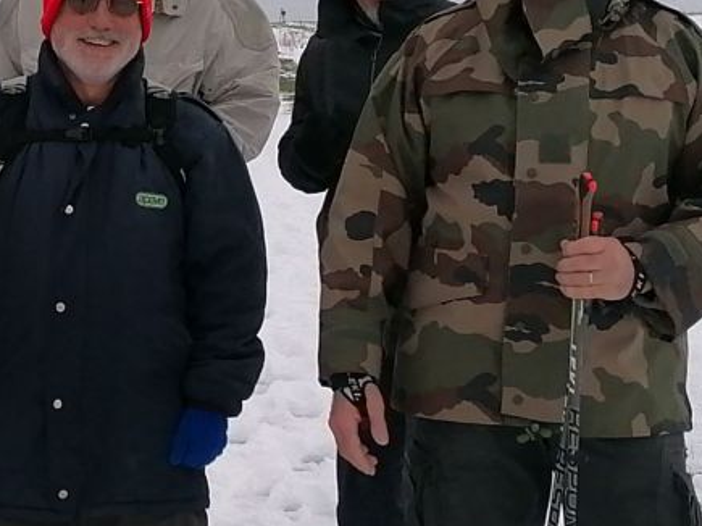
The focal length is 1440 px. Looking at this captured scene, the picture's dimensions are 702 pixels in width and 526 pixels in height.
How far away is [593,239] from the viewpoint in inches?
114

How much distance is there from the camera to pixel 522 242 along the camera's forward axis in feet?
10.1

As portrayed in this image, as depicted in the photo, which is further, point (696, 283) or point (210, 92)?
point (210, 92)

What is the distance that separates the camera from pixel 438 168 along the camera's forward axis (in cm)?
314

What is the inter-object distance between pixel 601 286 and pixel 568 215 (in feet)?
0.68

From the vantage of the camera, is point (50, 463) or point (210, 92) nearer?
point (50, 463)

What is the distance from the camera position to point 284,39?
45304mm

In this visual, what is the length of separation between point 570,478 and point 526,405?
0.53ft

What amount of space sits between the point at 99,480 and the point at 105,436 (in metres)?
0.10

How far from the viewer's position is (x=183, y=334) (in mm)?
3022

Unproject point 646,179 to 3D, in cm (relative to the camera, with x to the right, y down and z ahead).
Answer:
(55, -16, 307)

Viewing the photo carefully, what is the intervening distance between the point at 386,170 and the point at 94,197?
62 centimetres

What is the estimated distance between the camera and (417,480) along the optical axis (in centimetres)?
331

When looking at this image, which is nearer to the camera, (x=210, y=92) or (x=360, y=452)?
(x=360, y=452)

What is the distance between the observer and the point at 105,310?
2943 millimetres

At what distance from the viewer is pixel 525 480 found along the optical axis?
321 centimetres

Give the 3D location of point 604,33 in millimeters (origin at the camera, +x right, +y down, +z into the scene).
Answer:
(471, -452, 3069)

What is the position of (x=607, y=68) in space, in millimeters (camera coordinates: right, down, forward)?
(471, -377, 3033)

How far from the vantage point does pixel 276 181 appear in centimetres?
1549

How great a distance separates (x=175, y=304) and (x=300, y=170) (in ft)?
3.07

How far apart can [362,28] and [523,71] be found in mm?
949
